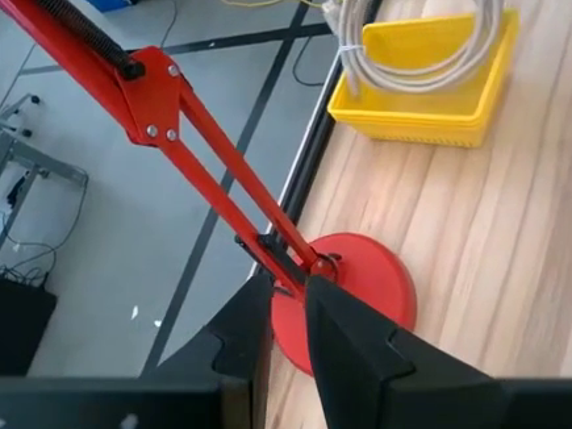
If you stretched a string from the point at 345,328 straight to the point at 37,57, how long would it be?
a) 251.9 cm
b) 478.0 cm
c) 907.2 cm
b
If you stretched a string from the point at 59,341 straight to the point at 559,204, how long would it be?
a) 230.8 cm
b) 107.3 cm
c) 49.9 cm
a
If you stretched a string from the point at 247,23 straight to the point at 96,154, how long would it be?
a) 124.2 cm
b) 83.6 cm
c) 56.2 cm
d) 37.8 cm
a
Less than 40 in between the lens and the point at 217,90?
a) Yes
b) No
b
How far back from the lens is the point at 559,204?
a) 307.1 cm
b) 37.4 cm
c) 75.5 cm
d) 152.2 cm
b
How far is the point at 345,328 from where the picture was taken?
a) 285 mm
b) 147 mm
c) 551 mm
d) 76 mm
d
